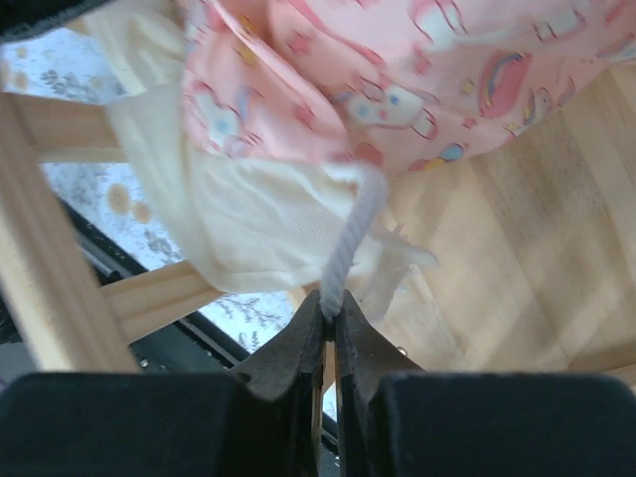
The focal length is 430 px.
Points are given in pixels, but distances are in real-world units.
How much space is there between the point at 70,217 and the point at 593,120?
0.61m

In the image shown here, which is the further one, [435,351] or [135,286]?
[435,351]

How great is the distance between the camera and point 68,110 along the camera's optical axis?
20.6 cm

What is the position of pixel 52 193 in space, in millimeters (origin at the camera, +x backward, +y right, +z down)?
(-181, -110, -19)

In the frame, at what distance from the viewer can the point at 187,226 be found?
0.22m

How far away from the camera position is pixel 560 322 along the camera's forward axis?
26.8cm

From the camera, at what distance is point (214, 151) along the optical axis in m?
0.20

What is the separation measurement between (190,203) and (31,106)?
78 millimetres

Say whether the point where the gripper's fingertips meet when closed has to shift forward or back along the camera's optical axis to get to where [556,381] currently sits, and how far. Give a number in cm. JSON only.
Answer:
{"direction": "back", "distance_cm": 11.7}

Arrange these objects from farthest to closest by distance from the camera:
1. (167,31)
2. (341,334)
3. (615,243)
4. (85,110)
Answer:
(167,31)
(615,243)
(85,110)
(341,334)

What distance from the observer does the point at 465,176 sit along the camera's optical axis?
0.28 m

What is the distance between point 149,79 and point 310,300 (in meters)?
0.23

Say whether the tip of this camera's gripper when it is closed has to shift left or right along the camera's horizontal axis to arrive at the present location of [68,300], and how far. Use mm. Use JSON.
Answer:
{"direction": "left", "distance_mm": 100}

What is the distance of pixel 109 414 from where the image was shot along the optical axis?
3.2 centimetres

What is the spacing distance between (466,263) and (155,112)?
210 mm

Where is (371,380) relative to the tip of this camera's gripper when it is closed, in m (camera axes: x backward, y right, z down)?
(0.080, 0.004, 0.003)

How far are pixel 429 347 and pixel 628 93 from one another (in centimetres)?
19.9

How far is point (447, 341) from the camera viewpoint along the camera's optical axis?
0.986 ft

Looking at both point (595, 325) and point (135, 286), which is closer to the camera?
point (135, 286)

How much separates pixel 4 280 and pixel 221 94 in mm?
109

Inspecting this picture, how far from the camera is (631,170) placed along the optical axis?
0.782 feet

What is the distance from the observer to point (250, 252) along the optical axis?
0.22 meters

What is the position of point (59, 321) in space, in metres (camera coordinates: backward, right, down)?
(-0.160, -0.095, 0.031)

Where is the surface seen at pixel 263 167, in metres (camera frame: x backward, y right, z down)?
(-0.194, -0.024, -0.032)

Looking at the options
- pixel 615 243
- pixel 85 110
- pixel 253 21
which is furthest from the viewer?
pixel 615 243

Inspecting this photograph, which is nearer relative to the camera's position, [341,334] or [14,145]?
[341,334]

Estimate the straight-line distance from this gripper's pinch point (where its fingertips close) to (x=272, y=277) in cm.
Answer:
7.6
